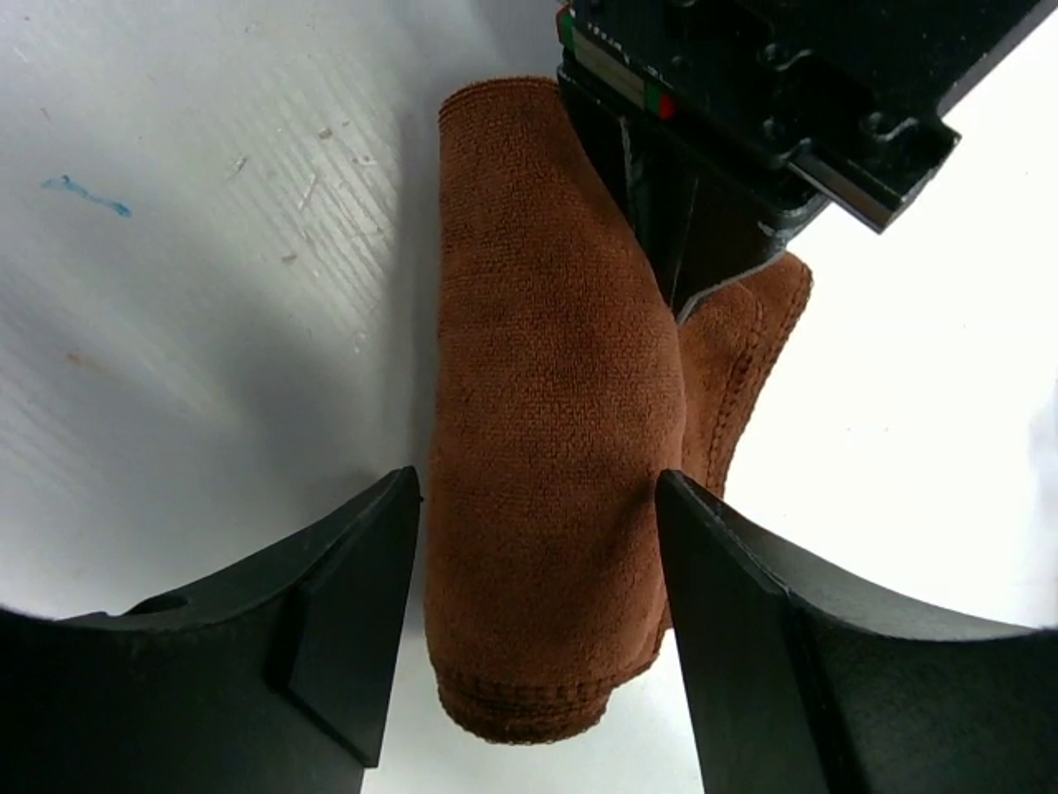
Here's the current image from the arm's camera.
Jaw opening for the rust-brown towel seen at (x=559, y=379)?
about 0.064 meters

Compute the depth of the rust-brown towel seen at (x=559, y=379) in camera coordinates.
about 0.155 meters

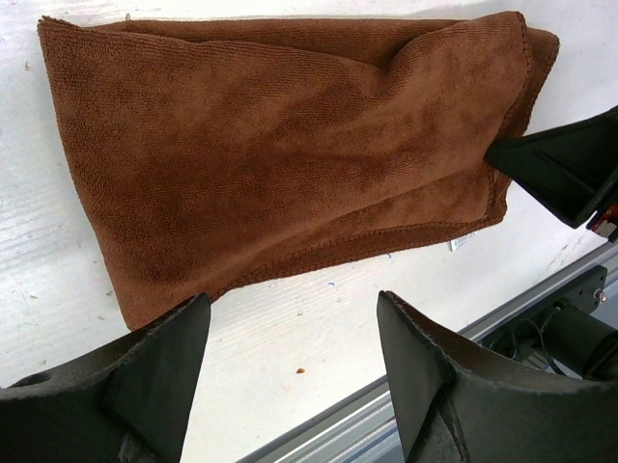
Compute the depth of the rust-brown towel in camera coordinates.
about 0.192 meters

